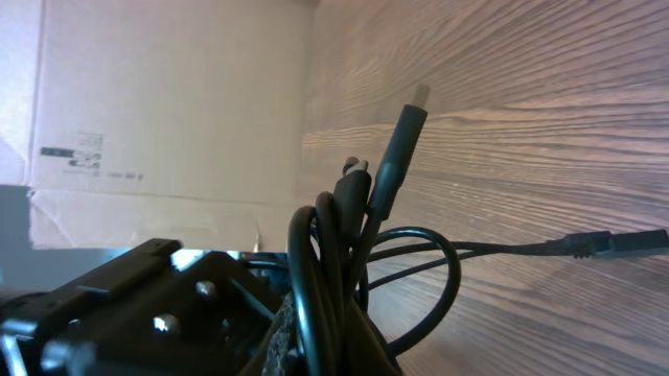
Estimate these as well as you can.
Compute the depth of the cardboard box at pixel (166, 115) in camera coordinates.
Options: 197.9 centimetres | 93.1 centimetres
93.1 centimetres
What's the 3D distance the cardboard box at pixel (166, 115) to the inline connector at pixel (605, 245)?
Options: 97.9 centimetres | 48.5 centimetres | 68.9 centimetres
97.9 centimetres
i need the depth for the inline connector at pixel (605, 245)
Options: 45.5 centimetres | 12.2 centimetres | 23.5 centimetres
23.5 centimetres
